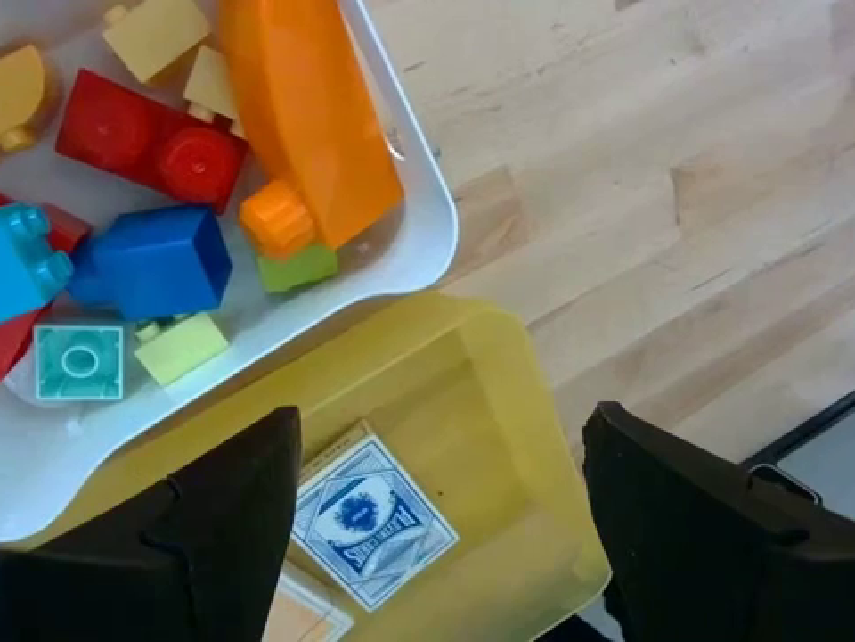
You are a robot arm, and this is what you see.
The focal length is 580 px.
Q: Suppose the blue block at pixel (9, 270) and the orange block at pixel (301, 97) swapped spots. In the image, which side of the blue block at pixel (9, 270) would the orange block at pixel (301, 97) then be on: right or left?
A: left
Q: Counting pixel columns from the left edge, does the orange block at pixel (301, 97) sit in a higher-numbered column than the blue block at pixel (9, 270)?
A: yes
